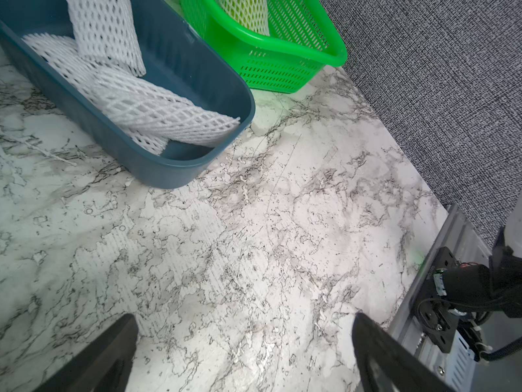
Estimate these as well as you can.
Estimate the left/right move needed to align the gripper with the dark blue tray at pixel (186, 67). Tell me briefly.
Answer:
Looks like 6.5 centimeters to the left.
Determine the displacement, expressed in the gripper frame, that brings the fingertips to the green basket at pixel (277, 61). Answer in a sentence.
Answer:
It's 5.4 centimeters to the right, 11.1 centimeters up and 29.6 centimeters forward in the gripper's frame.
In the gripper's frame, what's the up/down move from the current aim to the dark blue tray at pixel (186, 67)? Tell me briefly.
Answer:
Just 10.3 centimeters up.
